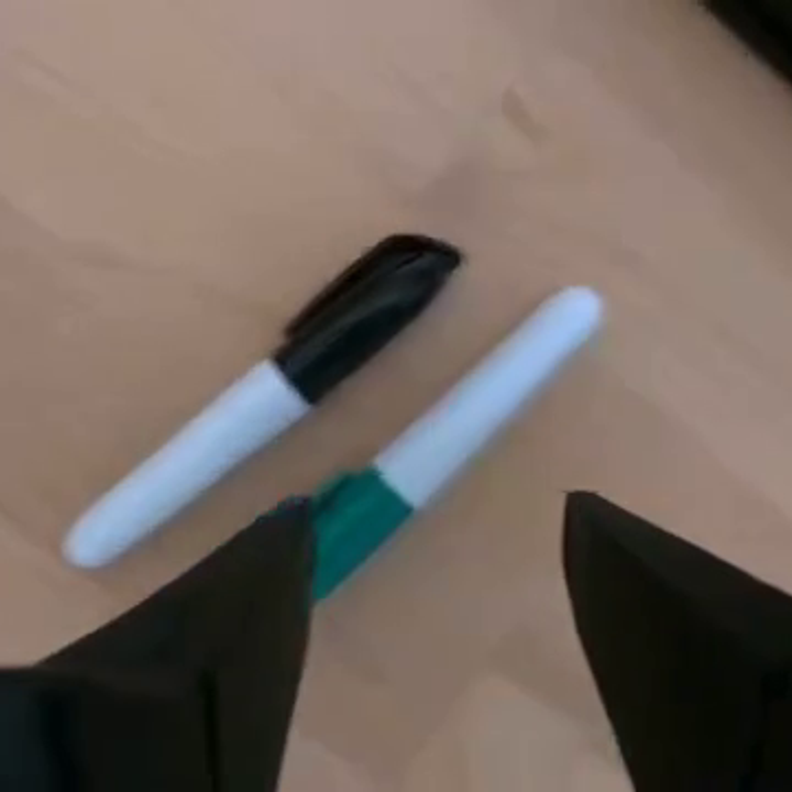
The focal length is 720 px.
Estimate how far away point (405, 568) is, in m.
0.141
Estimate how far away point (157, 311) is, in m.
0.137
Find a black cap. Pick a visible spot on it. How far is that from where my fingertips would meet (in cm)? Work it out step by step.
Where the fingertips would meet: pixel (432, 523), depth ≈ 10.9 cm
Black cap: pixel (372, 313), depth ≈ 13.2 cm
Ahead = object depth - fingertip depth = 13.2 - 10.9 = 2.3 cm
Right of the fingertips ≈ -0.9 cm
Down from the fingertips ≈ -3.5 cm
Straight-line distance = √(ahead² + right² + down²) = √(2.3² + (-0.9)² + (-3.5)²) = 4.3 cm
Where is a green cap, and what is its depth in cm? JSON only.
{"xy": [361, 524], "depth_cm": 13.5}
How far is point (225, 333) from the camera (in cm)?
13.8
